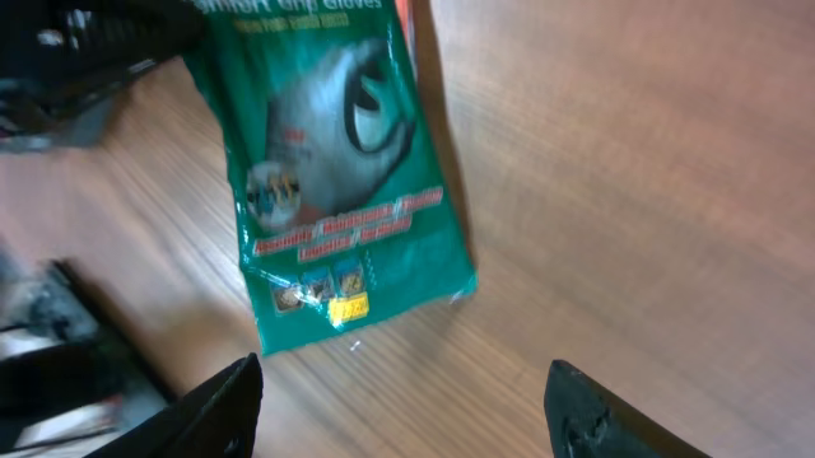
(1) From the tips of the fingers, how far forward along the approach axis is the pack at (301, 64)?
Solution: Close to 0.175 metres.
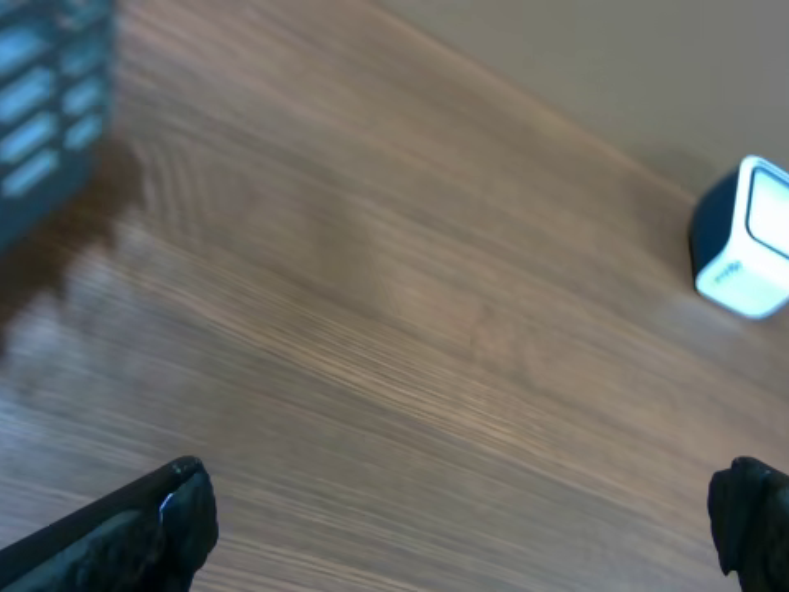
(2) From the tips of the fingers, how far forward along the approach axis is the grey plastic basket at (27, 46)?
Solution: Close to 0.141 metres.
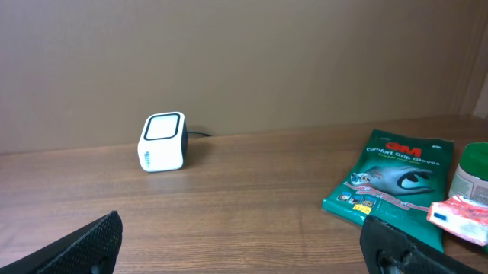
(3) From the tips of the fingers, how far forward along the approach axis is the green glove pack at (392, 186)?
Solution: Close to 0.241 metres.
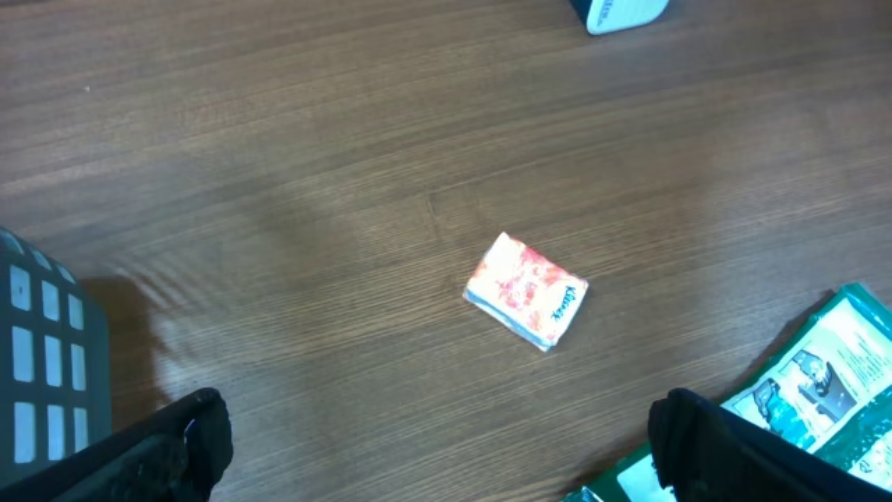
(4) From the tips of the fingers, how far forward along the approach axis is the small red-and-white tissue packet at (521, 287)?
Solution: Close to 0.202 metres.
